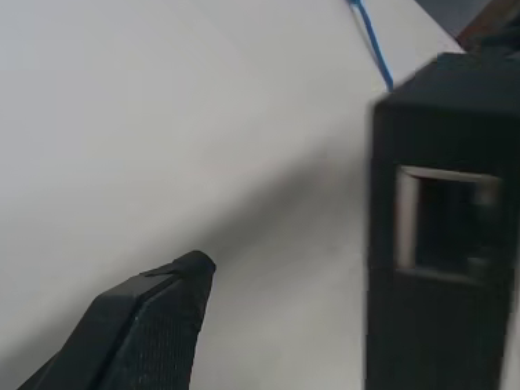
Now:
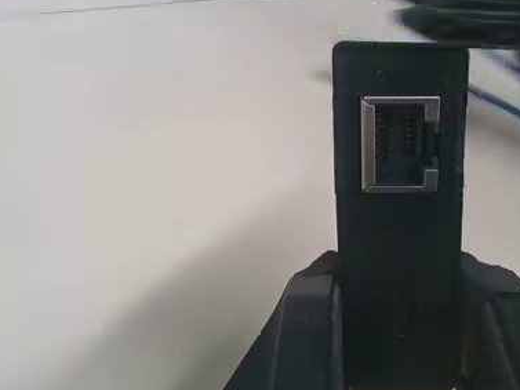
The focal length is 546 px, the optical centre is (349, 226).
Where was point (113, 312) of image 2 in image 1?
out of view
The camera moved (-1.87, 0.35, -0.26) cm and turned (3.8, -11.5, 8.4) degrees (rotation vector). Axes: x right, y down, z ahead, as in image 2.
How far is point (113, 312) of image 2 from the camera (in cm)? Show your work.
Match in image 1: out of view, so can't triangulate
Estimated depth ≈ 15.2 cm
